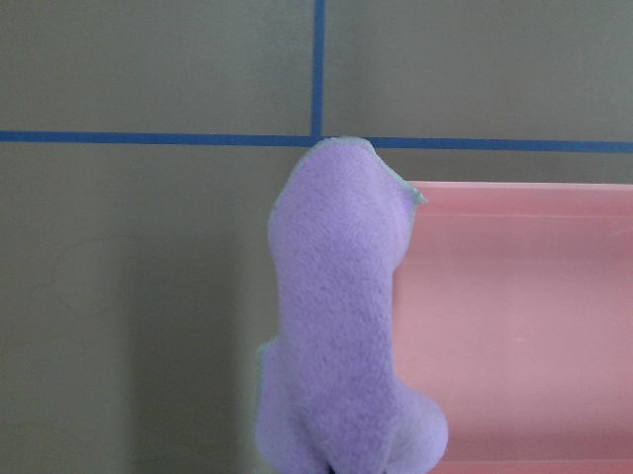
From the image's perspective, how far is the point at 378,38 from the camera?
1.412 ft

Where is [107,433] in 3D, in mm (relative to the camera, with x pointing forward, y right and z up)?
(400, -184, -173)

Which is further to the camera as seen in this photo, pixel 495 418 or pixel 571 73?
pixel 571 73

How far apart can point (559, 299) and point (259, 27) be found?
374 millimetres

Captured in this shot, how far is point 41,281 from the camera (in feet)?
1.336

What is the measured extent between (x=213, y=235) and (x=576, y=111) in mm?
360

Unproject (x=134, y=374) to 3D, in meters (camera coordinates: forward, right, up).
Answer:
(0.404, -0.162, -0.123)

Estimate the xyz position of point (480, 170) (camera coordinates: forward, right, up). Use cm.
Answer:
(42.5, 15.1, 6.1)

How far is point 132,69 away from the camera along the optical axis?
42.1 cm

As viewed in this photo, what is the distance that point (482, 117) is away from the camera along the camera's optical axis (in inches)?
16.88

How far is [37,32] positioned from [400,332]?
433 mm

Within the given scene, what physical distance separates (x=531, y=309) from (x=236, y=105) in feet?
1.077

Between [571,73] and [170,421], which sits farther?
[571,73]

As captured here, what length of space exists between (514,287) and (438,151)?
0.469 ft

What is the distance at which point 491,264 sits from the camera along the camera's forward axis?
16.44 inches

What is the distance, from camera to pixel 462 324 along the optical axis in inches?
16.26

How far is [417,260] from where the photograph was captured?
0.416 metres

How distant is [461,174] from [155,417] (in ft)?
1.154

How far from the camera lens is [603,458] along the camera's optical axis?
1.339 ft

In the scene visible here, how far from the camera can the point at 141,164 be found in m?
0.416
